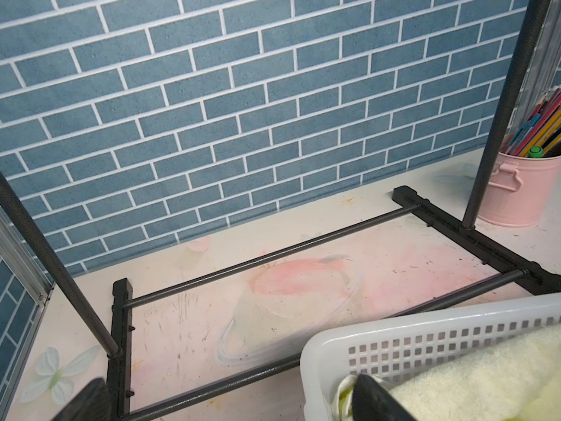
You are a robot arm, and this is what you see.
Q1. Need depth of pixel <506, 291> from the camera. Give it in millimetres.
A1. 441 millimetres

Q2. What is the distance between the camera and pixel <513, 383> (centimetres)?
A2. 29 centimetres

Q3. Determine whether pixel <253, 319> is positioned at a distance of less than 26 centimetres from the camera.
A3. no

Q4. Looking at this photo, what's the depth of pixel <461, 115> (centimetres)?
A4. 78 centimetres

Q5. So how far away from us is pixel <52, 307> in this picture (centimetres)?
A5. 47 centimetres

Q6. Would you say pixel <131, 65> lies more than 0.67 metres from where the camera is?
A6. no

